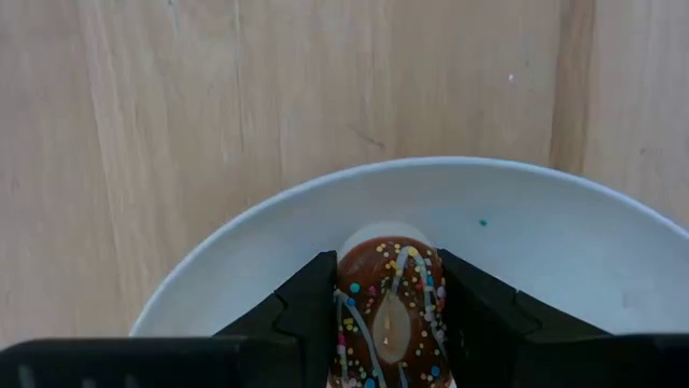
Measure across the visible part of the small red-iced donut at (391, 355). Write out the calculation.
Actual size: about 2.6 cm
Edge pixels: (336, 306), (443, 306)
Size in the image = 443 - 336 = 107 px
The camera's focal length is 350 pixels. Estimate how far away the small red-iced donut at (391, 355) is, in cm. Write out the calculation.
Distance from the camera = focal length * actual size / size in the image = 350 * 2.6 / 107 = 8.5 cm
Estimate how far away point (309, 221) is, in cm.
9.7
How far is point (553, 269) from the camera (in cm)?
10.1
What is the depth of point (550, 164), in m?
0.103
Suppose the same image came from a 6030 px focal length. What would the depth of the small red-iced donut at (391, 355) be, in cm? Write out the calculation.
Distance from the camera = focal length * actual size / size in the image = 6030 * 2.6 / 107 = 146.5 cm
